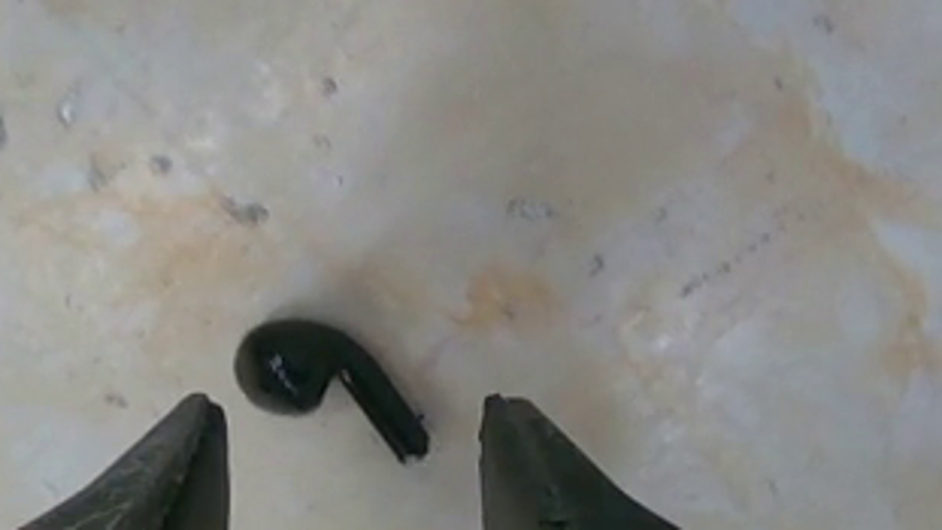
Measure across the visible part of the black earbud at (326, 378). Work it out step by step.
Real span ~ 2.8 cm
Endpoints: (239, 347), (413, 410)
Apparent span = sqrt((413 - 239)**2 + (410 - 347)**2) = 185 px
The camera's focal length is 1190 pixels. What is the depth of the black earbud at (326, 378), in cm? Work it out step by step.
Distance = focal length * real span / apparent span = 1190 * 2.8 / 185 = 18.0 cm
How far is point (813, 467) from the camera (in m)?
0.182
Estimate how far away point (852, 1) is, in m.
0.168
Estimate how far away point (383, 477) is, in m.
0.188
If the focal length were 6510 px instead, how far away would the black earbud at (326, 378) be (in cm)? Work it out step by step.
Distance = focal length * real span / apparent span = 6510 * 2.8 / 185 = 98.5 cm
